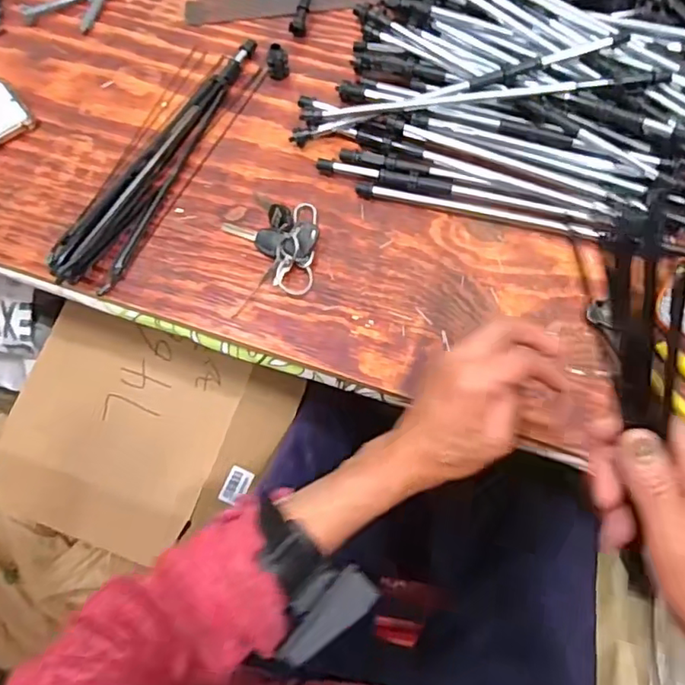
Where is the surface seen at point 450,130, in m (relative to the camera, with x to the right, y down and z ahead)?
(0.109, -0.213, 0.544)

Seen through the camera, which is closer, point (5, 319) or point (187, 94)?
point (187, 94)

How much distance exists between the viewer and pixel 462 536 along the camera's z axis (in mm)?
843

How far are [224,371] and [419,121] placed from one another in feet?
1.26

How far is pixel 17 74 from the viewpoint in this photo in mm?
614

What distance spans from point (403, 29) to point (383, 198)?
0.20m

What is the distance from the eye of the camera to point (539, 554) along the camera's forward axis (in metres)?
0.62

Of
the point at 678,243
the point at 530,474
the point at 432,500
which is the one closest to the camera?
the point at 678,243

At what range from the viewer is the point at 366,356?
0.50 metres

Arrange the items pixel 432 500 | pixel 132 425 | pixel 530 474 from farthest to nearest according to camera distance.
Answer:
pixel 432 500 → pixel 132 425 → pixel 530 474

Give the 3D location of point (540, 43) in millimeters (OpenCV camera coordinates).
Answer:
(204, -309, 544)

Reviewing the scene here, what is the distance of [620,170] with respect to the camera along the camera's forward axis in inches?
20.57

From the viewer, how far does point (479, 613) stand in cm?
61.8

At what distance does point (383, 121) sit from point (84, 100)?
33.0 centimetres

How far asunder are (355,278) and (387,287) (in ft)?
0.10

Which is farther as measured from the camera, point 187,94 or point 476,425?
point 187,94

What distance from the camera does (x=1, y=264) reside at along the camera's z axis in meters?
0.54

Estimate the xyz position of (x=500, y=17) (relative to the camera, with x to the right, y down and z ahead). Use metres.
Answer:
(0.169, -0.347, 0.561)

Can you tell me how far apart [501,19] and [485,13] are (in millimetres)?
19

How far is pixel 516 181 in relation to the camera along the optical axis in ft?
1.75

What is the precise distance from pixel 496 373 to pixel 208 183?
0.35m

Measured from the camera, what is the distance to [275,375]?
28.98 inches

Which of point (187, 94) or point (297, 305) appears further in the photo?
point (187, 94)
